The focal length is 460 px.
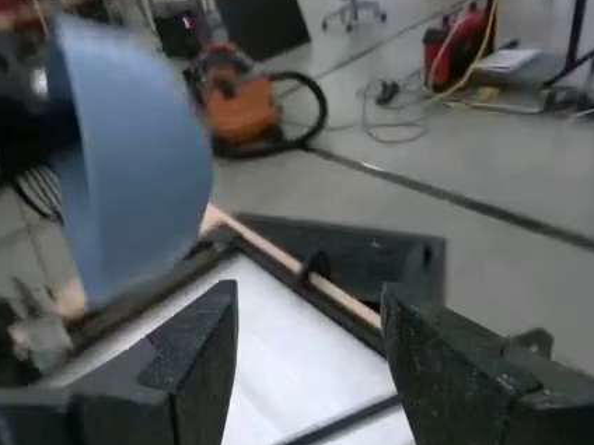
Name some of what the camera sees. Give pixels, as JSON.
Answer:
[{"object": "grey-blue bowl", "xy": [126, 179]}]

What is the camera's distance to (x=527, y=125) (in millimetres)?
2508

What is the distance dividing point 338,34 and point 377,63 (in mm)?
1105

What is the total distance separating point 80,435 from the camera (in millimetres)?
35

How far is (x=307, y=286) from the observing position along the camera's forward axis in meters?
0.624

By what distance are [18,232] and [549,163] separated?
8.912 ft

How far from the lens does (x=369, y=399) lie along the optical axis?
19.73 inches

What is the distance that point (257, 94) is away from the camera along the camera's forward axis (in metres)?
2.806

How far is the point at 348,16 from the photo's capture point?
4.821 metres

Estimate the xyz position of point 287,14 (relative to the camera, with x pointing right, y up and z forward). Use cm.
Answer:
(-8.9, 189.7, 414.2)

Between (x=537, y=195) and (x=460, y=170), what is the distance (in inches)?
15.08

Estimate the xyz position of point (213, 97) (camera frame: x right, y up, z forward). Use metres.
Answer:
(-0.514, 0.768, 2.763)

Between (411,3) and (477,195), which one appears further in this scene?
(411,3)

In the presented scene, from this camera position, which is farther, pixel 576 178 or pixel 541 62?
pixel 541 62

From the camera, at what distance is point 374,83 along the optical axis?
337.2cm

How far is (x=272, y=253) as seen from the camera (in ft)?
2.289

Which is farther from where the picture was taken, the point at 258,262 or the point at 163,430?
the point at 258,262

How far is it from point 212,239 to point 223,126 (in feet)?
6.978
